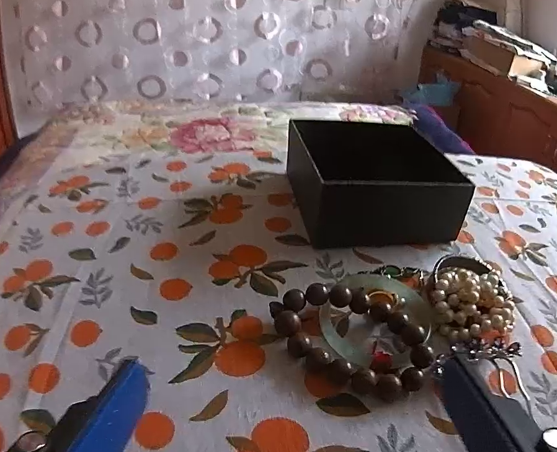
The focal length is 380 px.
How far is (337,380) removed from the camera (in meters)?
0.187

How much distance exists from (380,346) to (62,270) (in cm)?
22.7

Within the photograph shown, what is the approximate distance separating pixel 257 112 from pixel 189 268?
1130 mm

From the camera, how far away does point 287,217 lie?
1.034ft

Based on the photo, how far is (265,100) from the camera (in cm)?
211.9

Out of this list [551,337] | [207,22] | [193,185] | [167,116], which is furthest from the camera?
[207,22]

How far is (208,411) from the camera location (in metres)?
0.172

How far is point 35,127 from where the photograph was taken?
6.056 ft

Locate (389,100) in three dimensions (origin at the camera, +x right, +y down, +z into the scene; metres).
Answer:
(0.665, -0.777, 2.176)

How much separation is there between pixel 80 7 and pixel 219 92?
3.104 ft

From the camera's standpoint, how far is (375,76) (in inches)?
82.33

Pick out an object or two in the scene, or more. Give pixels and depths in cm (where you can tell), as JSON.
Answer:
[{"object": "pale green jade bangle", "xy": [376, 324]}, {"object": "silver hair comb", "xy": [488, 352], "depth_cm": 19.5}, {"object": "brown wooden bead bracelet", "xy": [345, 346]}]

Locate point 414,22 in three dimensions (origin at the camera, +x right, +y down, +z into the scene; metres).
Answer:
(0.791, -1.232, 1.946)

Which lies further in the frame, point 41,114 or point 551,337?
point 41,114

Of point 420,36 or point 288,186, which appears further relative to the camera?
point 420,36

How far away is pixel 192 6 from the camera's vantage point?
1.725 metres

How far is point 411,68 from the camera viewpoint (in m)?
2.104

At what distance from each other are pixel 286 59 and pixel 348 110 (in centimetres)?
82.2
